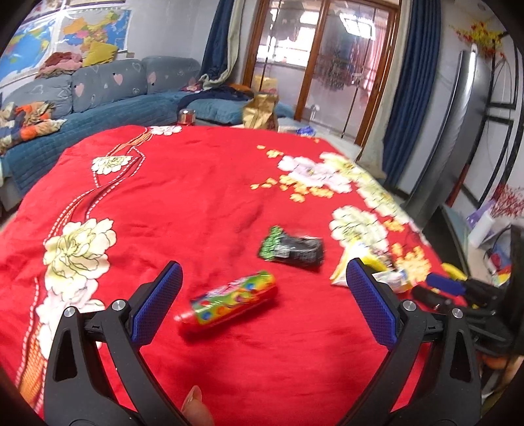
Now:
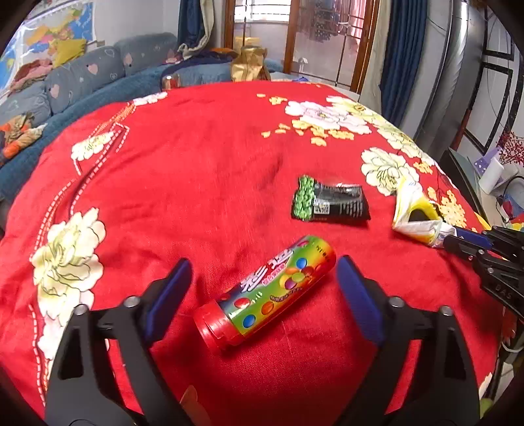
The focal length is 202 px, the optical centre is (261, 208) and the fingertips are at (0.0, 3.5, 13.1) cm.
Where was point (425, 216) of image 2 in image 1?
[373, 269]
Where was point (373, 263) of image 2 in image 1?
[314, 299]
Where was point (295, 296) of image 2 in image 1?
[243, 307]
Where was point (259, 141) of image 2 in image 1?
[247, 192]
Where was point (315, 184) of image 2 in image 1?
[282, 233]
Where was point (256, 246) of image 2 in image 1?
[224, 271]
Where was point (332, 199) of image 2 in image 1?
[292, 247]
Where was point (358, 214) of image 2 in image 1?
[309, 261]
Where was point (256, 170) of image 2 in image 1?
[238, 216]
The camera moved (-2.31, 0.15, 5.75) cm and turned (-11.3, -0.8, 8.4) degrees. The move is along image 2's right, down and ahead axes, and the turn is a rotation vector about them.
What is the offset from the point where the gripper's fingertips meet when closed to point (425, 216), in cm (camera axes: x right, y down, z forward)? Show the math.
Match in image 1: (373, 269)
Lens distortion: too large to triangulate
Depth: about 15.9 cm
Right of the camera: about 17.0 cm
Down from the camera: about 0.8 cm
Offset = (right, down, depth) - fingertips = (17.0, 0.8, 15.9) - (0.0, 3.5, 13.1) = (17.0, -2.7, 2.8) cm
Would closing now pinch that exact spot? no
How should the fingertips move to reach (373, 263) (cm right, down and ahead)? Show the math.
Match in image 1: (314, 299)
Lens distortion: too large to triangulate
Depth: about 14.6 cm
Right of the camera: about 9.4 cm
Down from the camera: about 4.6 cm
Offset = (right, down, depth) - fingertips = (9.4, 4.6, 14.6) - (0.0, 3.5, 13.1) = (9.4, 1.1, 1.5) cm
Would closing now pinch that exact spot? no
